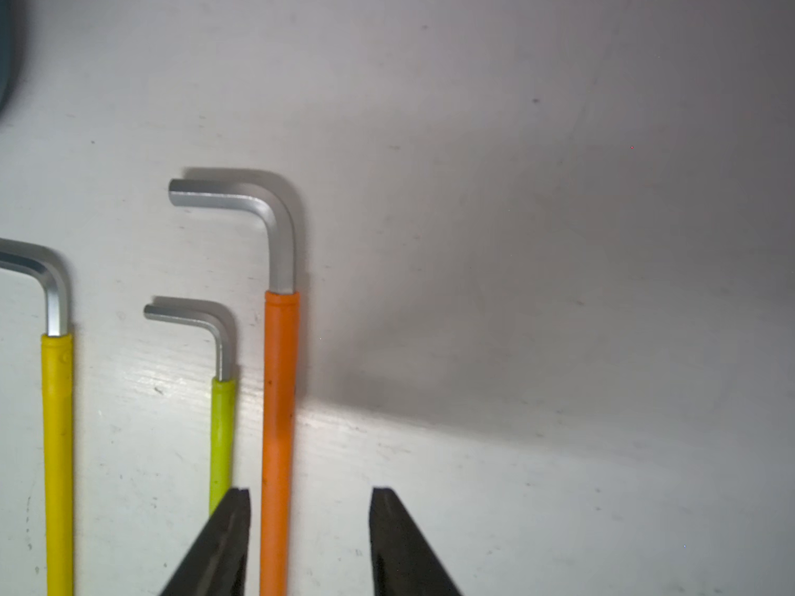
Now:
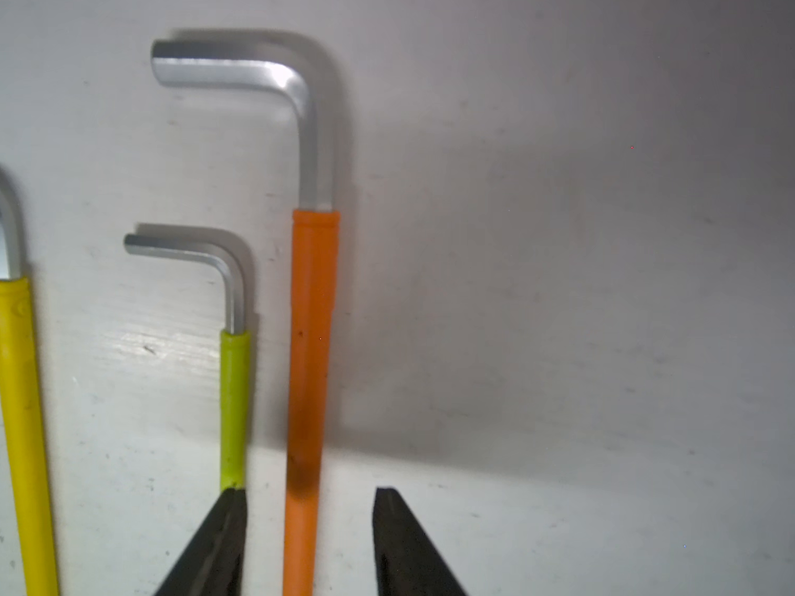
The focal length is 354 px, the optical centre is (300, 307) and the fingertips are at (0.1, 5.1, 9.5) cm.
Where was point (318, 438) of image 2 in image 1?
[288, 468]
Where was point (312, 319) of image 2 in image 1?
[280, 371]
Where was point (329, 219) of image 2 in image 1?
[290, 299]
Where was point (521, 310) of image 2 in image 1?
[443, 367]
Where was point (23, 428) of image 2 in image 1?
[58, 451]
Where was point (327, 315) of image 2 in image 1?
[289, 369]
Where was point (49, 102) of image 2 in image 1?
[97, 213]
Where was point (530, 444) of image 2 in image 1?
[463, 477]
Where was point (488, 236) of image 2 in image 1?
[413, 311]
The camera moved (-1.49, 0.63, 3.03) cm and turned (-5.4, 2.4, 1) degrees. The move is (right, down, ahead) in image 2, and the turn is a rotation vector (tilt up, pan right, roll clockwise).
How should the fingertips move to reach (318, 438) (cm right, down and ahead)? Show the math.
Match in image 1: (288, 468)
Lens distortion: small
Without the rotation = (288, 468) rotated by (5.4, -2.4, -1) degrees = (276, 430)
Disparity in x = 276 - 318 = -42 px
Pixels from centre = 276 - 300 = -24 px
Depth = (focal length × move right - pixels from centre × move ahead) / disparity = (354 × (-1.49) - (-24) × 3.03) / (-42) = (-527.46 - (-72.72)) / (-42) = -454.74 / (-42) = 10.8 cm
Right of the camera ≈ 0.6 cm
Down from the camera ≈ 3.7 cm
Offset = (right, down, depth) - fingertips = (0.6, 3.7, 10.8) - (0.1, 5.1, 9.5) = (0.5, -1.4, 1.3) cm
Between the fingers? no
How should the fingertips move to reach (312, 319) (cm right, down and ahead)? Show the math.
Match in image 1: (280, 371)
Lens distortion: small
Without the rotation = (280, 371) rotated by (5.4, -2.4, -1) degrees = (266, 338)
Disparity in x = 266 - 312 = -46 px
Pixels from centre = 266 - 300 = -34 px
Depth = (focal length × move right - pixels from centre × move ahead) / disparity = (354 × (-1.49) - (-34) × 3.03) / (-46) = (-527.46 - (-103.02)) / (-46) = -424.44 / (-46) = 9.2 cm
Right of the camera = (x - centre x) × depth / focal length = (312 - 300) × 9.2 / 354 = 0.3 cm
Down from the camera = (y - centre y) × depth / focal length = (319 - 307) × 9.2 / 354 = 0.3 cm
Offset = (right, down, depth) - fingertips = (0.3, 0.3, 9.2) - (0.1, 5.1, 9.5) = (0.2, -4.8, -0.3) cm
Between the fingers? no
